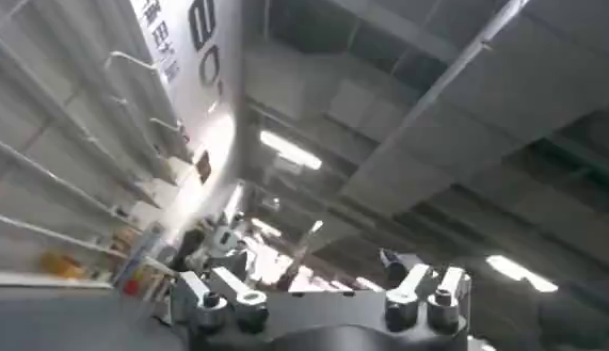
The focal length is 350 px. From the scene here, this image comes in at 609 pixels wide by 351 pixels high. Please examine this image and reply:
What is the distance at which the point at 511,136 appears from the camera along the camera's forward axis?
3.329 m

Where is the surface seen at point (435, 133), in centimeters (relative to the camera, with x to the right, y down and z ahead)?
(143.5, -45.5, 387.8)

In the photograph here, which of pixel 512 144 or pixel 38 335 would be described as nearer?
pixel 38 335

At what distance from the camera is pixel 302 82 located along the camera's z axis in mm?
5388

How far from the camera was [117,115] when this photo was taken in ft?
8.950

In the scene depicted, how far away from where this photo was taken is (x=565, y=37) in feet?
7.627

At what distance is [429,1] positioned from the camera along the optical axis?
3421 millimetres

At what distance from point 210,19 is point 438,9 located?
2419 millimetres

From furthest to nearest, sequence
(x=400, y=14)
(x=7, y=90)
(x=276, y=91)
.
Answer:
(x=276, y=91) > (x=400, y=14) > (x=7, y=90)

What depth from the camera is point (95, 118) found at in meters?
2.623

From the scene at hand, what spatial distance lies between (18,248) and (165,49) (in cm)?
202.4

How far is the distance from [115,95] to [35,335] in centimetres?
150.8

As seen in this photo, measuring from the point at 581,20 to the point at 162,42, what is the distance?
3187 millimetres

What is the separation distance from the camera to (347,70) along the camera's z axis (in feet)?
16.336

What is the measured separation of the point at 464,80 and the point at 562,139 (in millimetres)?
1498

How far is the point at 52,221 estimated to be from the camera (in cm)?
271.9

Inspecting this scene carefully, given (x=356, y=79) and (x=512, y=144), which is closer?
(x=512, y=144)

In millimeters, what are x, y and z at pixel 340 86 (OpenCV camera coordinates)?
(513, -1256, 5036)

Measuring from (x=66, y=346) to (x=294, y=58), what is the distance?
4354mm

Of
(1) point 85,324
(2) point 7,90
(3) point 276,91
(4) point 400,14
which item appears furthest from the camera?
(3) point 276,91

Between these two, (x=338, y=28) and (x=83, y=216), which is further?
(x=338, y=28)

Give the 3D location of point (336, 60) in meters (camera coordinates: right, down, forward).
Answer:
(0.457, -1.650, 5.077)

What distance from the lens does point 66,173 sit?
262.0 cm
